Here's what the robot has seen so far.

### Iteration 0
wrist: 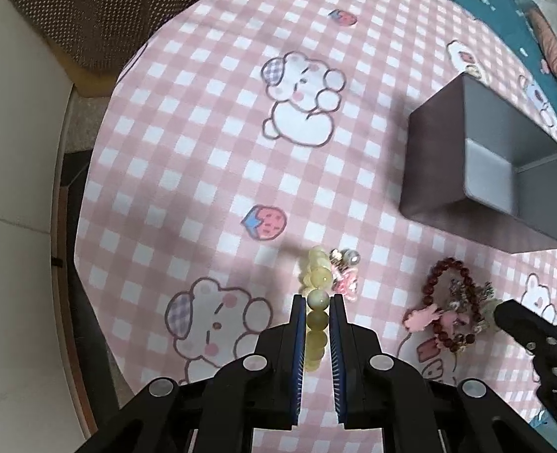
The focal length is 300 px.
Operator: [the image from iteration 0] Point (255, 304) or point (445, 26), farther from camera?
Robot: point (445, 26)

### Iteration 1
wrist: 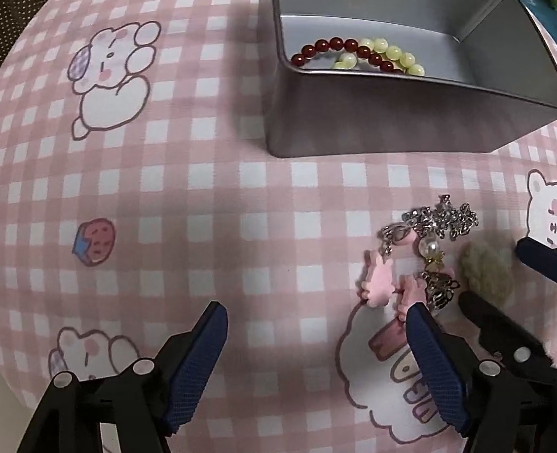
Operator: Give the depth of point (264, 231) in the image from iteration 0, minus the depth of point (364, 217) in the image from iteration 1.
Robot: 5 centimetres
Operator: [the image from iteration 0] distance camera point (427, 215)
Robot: about 18 centimetres
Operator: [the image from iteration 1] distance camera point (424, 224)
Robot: about 14 centimetres
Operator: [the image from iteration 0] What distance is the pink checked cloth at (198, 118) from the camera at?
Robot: about 19 centimetres
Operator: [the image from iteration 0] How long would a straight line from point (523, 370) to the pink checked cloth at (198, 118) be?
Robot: about 37 centimetres
